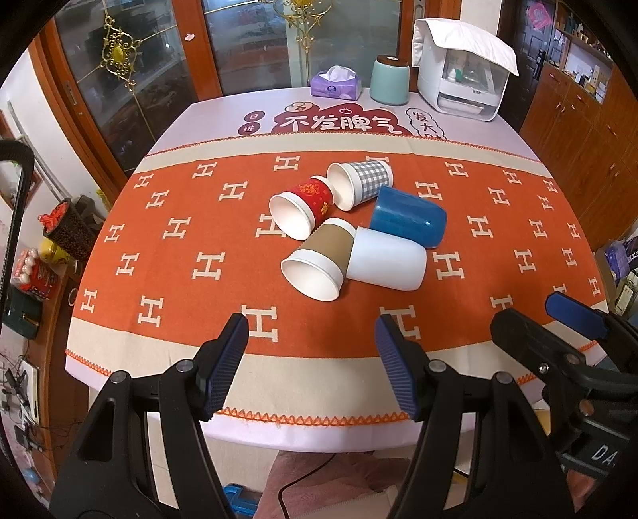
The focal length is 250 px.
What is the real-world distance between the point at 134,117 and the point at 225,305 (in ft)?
3.390

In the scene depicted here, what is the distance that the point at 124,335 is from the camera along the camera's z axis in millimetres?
278

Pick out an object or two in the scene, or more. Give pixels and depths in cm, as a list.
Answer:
- tabletop (119, 288): 32.2 cm
- blue cup (408, 217): 30.2 cm
- tissue box (337, 83): 57.1 cm
- brown-sleeved cup (319, 260): 25.9 cm
- green canister (390, 80): 52.1 cm
- checked cup (361, 184): 33.2 cm

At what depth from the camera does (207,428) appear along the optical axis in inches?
8.61

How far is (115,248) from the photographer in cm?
36.6

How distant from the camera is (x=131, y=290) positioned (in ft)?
1.045

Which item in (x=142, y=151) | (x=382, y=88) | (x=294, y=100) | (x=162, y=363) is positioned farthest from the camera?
(x=142, y=151)

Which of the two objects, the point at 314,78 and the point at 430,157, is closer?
the point at 430,157

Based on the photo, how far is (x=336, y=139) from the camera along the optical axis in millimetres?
487

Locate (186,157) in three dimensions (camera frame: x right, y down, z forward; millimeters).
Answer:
(-297, -220, 492)

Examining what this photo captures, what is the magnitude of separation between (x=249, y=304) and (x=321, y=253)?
0.391ft

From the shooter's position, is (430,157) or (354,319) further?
(430,157)

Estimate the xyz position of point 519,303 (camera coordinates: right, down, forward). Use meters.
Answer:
(0.323, 0.082, 0.277)

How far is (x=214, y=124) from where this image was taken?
0.568m

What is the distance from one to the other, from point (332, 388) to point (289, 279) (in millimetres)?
144

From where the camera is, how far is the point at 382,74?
51.5 cm

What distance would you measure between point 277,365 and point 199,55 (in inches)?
34.58

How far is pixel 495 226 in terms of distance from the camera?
1.162 ft
